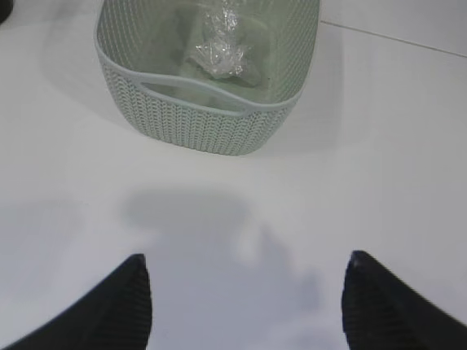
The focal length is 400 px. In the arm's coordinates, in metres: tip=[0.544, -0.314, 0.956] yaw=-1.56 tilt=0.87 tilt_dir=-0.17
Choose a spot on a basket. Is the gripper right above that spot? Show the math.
Basket: at (199, 122)
Going straight down, the gripper lands at: (187, 318)
Offset right in the picture ≈ -0.003 m
Offset up in the picture ≈ 0.131 m
Picture right, in the arm's axes = (cos(yaw), sin(yaw)) = (cos(-1.56), sin(-1.56)) = (0.011, -1.000)
Picture up, in the arm's axes = (-sin(yaw), cos(yaw)) = (1.000, 0.011)
Move = offset right * picture right + offset up * picture up = -0.003 * (0.011, -1.000) + 0.131 * (1.000, 0.011) = (0.131, 0.004) m
New position = tip + move = (0.544, -0.314) + (0.131, 0.004) = (0.675, -0.310) m
Distance to move = sqrt(0.131^2 + 0.004^2) = 0.131 m
Lined up (within 0.02 m)? 0.131 >= 0.02, so no
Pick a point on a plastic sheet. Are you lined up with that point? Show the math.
Plastic sheet: at (222, 45)
Going straight down, the gripper lands at: (187, 318)
Offset right in the picture ≈ 0.017 m
Offset up in the picture ≈ 0.227 m
Picture right, in the arm's axes = (cos(yaw), sin(yaw)) = (cos(-1.56), sin(-1.56)) = (0.011, -1.000)
Picture up, in the arm's axes = (-sin(yaw), cos(yaw)) = (1.000, 0.011)
Move = offset right * picture right + offset up * picture up = 0.017 * (0.011, -1.000) + 0.227 * (1.000, 0.011) = (0.227, -0.015) m
New position = tip + move = (0.544, -0.314) + (0.227, -0.015) = (0.771, -0.329) m
Distance to move = sqrt(0.227^2 + (-0.015)^2) = 0.227 m
Lined up (within 0.02 m)? 0.227 >= 0.02, so no
